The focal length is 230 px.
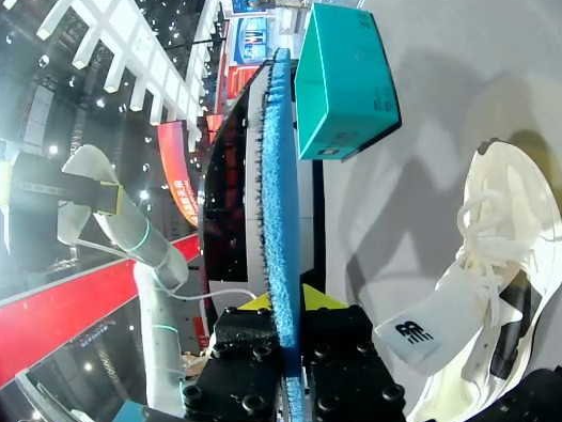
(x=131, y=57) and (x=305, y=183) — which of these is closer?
(x=305, y=183)

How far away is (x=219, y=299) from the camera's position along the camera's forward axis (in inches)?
102.14

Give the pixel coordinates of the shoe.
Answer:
(502, 268)

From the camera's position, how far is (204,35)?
588.4cm

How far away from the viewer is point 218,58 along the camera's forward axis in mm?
6311

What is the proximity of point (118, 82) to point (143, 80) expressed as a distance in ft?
3.275

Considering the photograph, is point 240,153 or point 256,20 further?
point 256,20

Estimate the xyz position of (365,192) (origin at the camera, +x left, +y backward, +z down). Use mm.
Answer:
(-210, -532, -45)

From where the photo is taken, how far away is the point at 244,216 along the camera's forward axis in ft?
8.936

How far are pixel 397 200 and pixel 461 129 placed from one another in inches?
7.81

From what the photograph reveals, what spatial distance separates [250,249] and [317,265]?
0.823 m

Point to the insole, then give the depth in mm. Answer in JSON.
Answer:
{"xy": [278, 173], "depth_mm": 59}

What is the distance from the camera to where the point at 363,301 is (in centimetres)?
54.6

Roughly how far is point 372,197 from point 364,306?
29.0cm

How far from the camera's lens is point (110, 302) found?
4203 mm

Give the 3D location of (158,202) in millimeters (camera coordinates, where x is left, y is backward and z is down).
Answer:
(3762, -6247, -239)

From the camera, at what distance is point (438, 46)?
0.195 m

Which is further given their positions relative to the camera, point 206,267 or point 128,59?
point 128,59

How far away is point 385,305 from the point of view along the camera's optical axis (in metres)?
0.427
